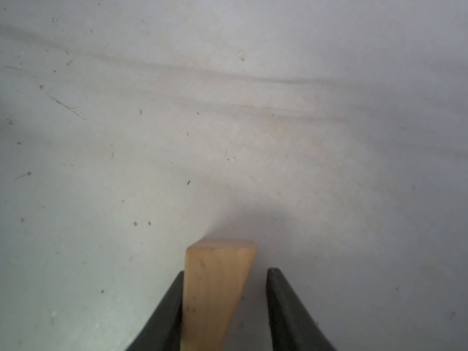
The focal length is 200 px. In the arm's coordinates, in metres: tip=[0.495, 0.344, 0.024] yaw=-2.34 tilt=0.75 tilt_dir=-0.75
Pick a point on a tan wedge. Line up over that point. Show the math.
Tan wedge: at (217, 287)
Spot straight below the gripper: (229, 282)
Offset right in the picture ≈ -0.003 m
Offset up in the picture ≈ 0.004 m
Picture right, in the arm's axes = (cos(yaw), sin(yaw)) = (cos(-2.34), sin(-2.34)) = (-0.696, -0.718)
Picture up, in the arm's axes = (-sin(yaw), cos(yaw)) = (0.718, -0.696)
Move = offset right × picture right + offset up × picture up = -0.003 × (-0.696, -0.718) + 0.004 × (0.718, -0.696) = (0.005, -0.001) m
Goal = tip + move = (0.495, 0.344) + (0.005, -0.001) = (0.500, 0.343) m
Length of the move = √(0.005² + (-0.001)²) = 0.005 m
Lined up already (within 0.02 m)? 0.005 < 0.02, so yes
